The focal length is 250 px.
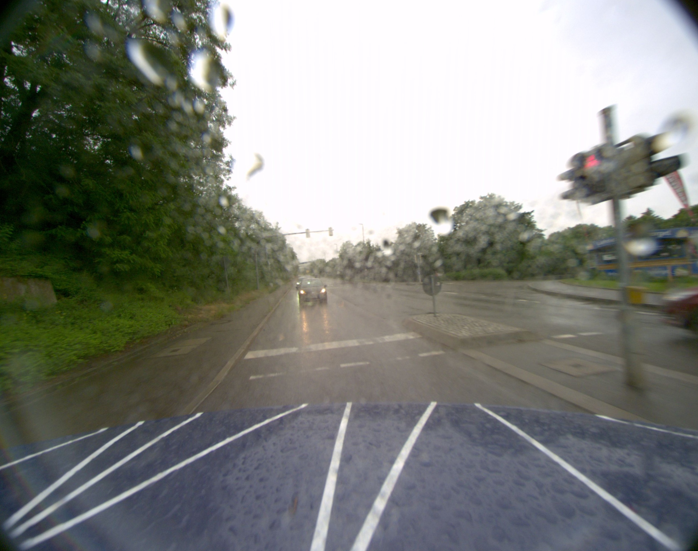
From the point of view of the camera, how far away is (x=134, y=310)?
798cm

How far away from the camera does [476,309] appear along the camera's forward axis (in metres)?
10.1

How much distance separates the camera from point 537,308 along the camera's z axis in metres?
9.57

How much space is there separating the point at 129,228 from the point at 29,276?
10.8 ft

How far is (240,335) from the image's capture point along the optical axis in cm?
748

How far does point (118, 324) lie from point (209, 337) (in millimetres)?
2256

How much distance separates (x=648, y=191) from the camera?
255 centimetres

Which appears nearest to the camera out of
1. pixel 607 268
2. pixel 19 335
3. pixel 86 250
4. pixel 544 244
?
pixel 19 335

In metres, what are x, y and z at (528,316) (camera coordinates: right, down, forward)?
(5.91, 1.34, 8.16)

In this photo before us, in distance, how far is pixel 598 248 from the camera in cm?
1670

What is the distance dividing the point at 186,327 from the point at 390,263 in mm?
38628

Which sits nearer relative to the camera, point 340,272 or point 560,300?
point 560,300

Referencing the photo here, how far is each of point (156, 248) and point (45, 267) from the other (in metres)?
2.76

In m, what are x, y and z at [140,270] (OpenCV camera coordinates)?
(-7.89, -0.18, 9.49)

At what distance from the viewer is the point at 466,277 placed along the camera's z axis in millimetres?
35102

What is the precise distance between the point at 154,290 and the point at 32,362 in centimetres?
649

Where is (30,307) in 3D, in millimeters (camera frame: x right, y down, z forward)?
(-7342, 747, 5795)

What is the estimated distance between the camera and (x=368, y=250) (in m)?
46.6

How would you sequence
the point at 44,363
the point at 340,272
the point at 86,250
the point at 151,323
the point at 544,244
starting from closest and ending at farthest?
the point at 44,363, the point at 151,323, the point at 86,250, the point at 544,244, the point at 340,272

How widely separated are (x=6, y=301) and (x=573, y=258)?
52977 millimetres

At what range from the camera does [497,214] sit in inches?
1495

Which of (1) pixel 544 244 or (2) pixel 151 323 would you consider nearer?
(2) pixel 151 323

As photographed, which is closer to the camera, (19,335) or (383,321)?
(19,335)
